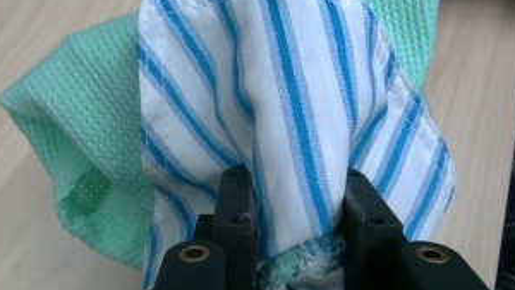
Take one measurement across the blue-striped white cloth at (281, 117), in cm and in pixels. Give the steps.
Physical span ≈ 8.1 cm
Edges: (142, 141), (418, 94)
Apparent span = √((418 − 142)² + (141 − 94)²) = 280 px
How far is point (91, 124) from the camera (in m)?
0.11
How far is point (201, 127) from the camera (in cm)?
10.2
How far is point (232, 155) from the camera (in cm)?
10.4
